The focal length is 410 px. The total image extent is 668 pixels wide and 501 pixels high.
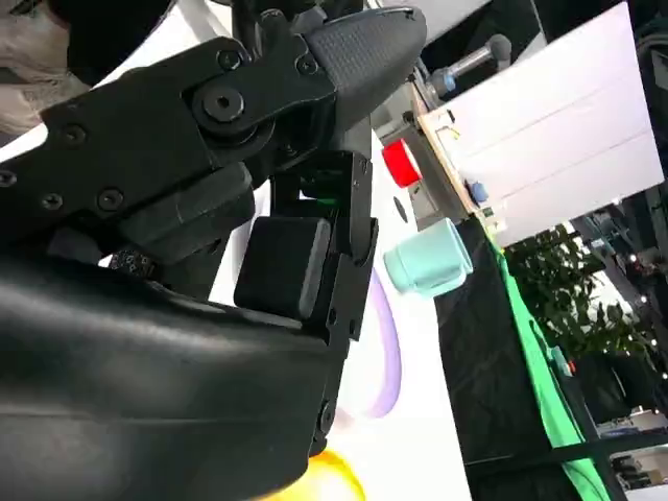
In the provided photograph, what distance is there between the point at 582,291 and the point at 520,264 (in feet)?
1.924

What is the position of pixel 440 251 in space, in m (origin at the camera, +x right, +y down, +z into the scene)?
(0.131, -0.003, 0.504)

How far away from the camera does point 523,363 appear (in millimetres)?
855

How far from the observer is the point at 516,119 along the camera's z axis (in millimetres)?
2073

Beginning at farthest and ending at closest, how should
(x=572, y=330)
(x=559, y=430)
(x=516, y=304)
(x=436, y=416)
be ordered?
1. (x=572, y=330)
2. (x=516, y=304)
3. (x=559, y=430)
4. (x=436, y=416)

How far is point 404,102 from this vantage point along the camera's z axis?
6.497ft

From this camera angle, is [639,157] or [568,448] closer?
[568,448]

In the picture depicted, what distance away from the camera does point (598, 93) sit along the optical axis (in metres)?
1.974

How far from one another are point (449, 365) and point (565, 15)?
281.7 centimetres

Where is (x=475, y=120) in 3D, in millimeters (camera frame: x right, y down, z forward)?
(722, -684, 2089)

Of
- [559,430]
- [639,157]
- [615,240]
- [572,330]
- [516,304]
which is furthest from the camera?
[615,240]

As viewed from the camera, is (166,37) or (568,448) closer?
(166,37)

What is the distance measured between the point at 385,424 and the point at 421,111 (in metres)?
1.785

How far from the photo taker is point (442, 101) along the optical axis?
2.309 metres

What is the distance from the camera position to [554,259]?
376.4 cm

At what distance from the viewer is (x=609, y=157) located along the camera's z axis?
7.067 feet

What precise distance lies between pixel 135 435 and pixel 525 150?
7.942 ft

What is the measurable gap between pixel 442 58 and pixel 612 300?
111.67 inches

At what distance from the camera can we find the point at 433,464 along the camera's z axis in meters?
0.401

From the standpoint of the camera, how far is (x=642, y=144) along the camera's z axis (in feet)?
6.920

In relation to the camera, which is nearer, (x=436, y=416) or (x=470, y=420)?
(x=436, y=416)

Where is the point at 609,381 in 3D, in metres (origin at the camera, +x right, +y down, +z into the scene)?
(1.768, 0.824, 2.608)

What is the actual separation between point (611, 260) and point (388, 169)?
4635mm
